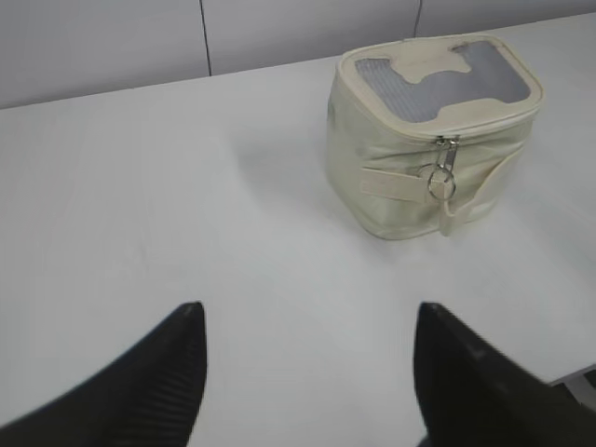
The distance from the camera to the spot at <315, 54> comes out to 712mm.
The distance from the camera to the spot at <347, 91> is 380mm.
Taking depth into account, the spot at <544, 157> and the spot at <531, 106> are 211mm apart.
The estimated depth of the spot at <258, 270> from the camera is 425mm.
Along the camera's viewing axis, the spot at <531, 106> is 369mm out.
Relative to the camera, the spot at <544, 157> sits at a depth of 550mm.
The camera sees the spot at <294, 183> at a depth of 510mm.
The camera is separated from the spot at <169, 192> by 494mm.
